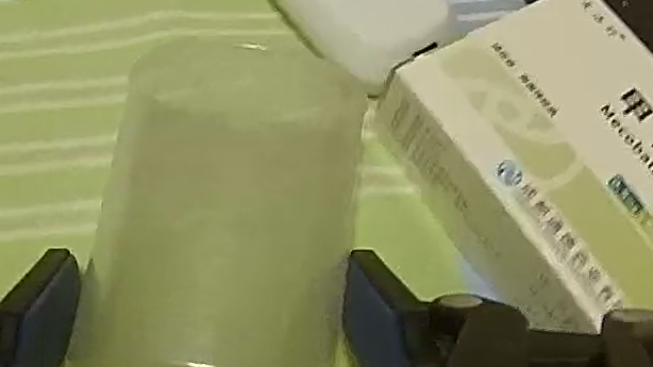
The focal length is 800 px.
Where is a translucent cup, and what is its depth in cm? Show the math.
Location: (221, 224)
Edges: (100, 208), (351, 248)
Apparent span = sqrt((351 - 100)^2 + (248 - 208)^2) = 254 px
Physical span: about 4.8 cm
Depth = focal length * physical span / apparent span = 800 * 4.8 / 254 = 15.1 cm
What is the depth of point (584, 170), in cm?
16.5
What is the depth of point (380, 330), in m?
0.117
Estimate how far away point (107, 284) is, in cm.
13.8
